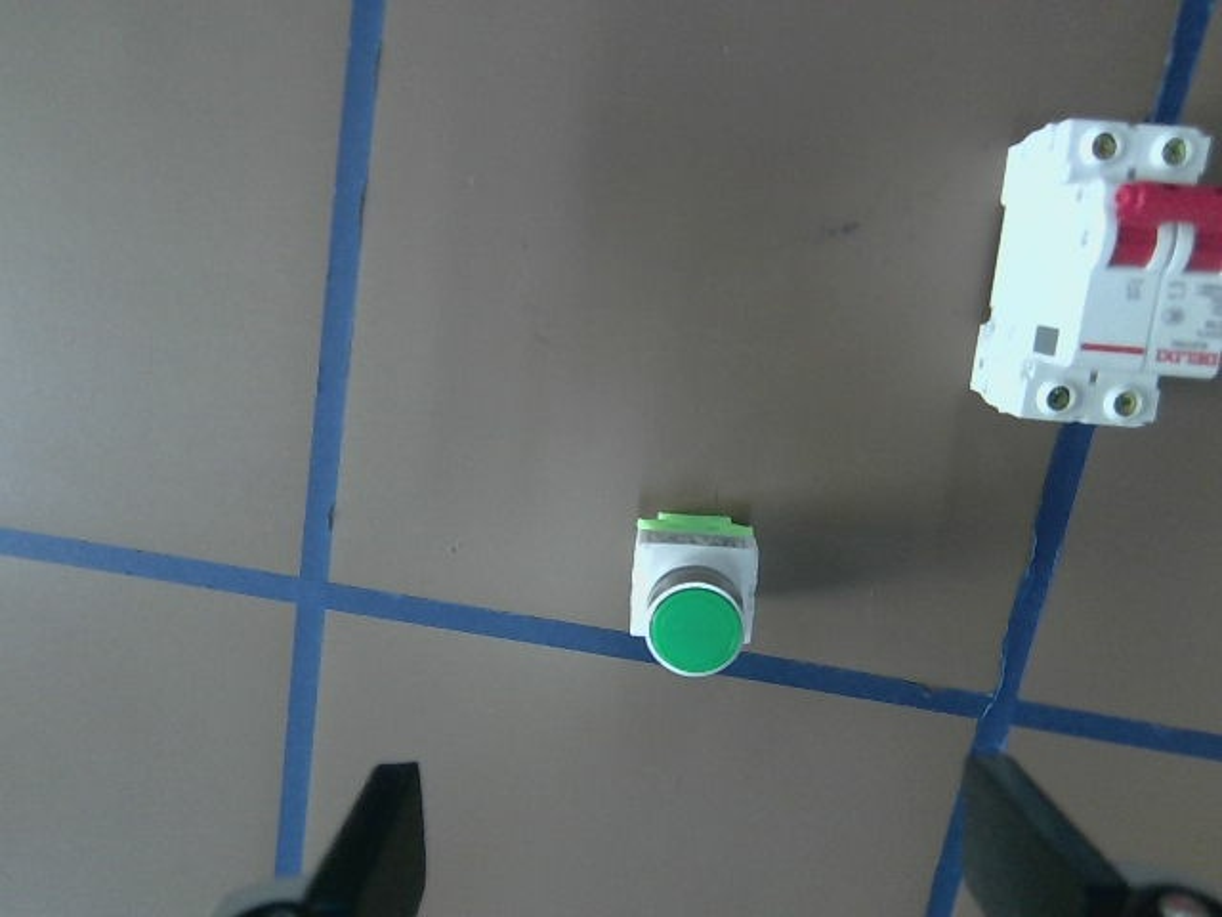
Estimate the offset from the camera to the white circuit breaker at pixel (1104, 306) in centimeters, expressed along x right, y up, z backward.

(11.2, 3.4, -20.5)

